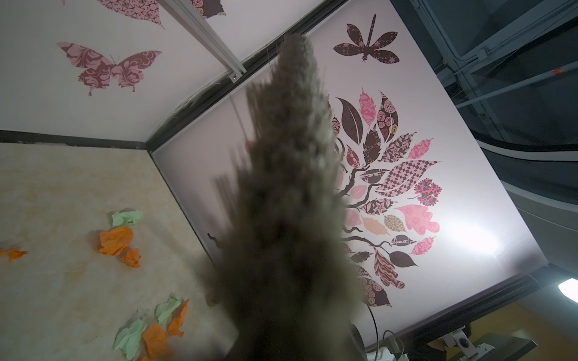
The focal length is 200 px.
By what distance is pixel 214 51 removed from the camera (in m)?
0.566

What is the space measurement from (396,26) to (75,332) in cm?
102.6

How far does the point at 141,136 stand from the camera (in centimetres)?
71.1

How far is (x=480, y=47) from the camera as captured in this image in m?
2.162

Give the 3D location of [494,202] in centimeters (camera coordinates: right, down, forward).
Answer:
(63.8, 8.8, 63.6)

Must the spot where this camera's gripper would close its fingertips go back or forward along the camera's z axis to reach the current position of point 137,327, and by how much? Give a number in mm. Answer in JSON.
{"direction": "forward", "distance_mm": 310}

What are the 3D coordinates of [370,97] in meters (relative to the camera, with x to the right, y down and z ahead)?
(0.258, -0.231, 0.667)

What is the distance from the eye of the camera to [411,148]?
0.659 metres

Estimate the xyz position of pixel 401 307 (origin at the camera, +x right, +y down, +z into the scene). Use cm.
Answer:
(37.7, 43.8, 69.7)

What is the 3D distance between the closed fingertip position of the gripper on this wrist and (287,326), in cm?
3.9

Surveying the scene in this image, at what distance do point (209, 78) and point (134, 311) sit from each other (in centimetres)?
62.5

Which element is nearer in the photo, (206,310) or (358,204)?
(206,310)

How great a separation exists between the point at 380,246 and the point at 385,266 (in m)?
0.068

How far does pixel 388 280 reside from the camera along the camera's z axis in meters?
0.696

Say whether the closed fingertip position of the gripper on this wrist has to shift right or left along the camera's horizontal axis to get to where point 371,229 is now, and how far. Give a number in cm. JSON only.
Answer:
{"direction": "right", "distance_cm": 27.2}

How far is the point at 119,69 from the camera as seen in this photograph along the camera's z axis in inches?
18.54

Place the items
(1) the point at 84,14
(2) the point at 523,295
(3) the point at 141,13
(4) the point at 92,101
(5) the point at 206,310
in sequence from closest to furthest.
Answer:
(1) the point at 84,14
(3) the point at 141,13
(4) the point at 92,101
(5) the point at 206,310
(2) the point at 523,295

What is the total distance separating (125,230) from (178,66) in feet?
1.389

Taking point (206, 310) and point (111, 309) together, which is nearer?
point (111, 309)

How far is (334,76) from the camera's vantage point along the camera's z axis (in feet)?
2.226

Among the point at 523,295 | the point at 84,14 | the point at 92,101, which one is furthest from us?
the point at 523,295

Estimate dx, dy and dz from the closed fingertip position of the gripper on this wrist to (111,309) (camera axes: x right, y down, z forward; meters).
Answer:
(-0.352, 0.200, 0.299)

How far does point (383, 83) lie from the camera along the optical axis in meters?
0.659

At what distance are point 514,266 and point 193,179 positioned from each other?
1118 mm

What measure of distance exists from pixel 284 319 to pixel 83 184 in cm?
63.2

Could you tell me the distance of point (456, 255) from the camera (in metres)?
0.662

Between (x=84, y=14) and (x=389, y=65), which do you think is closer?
(x=84, y=14)
